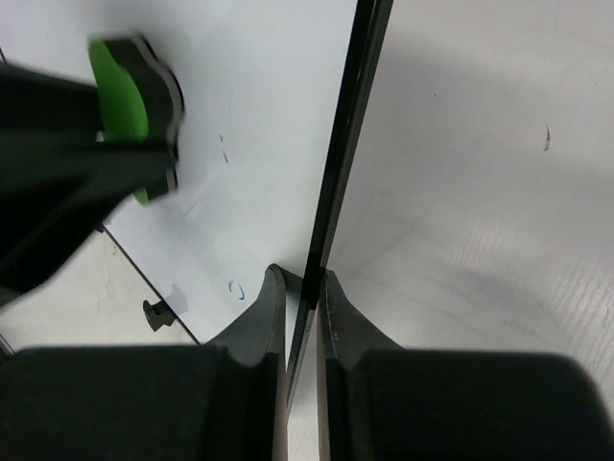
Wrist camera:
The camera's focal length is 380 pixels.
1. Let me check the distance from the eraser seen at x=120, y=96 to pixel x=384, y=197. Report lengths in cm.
Close to 17.4 centimetres.
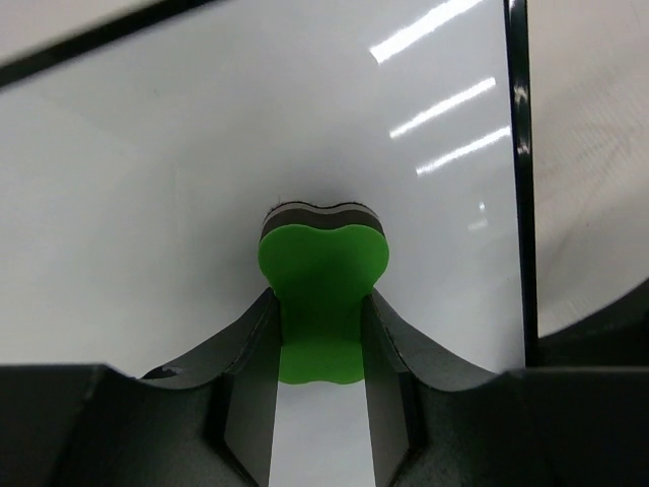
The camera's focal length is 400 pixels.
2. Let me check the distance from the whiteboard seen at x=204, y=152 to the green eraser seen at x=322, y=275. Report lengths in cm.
Close to 5.3 centimetres.
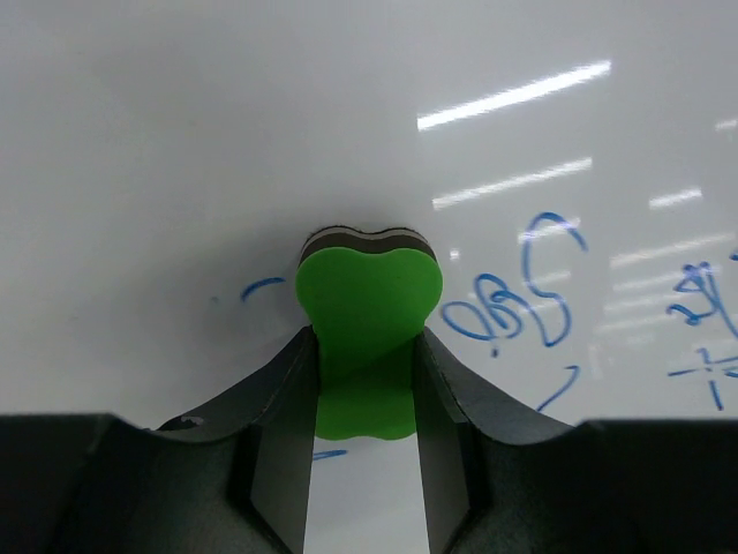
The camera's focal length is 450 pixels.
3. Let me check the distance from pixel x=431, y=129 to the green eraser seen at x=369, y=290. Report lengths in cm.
Close to 4.7 centimetres.
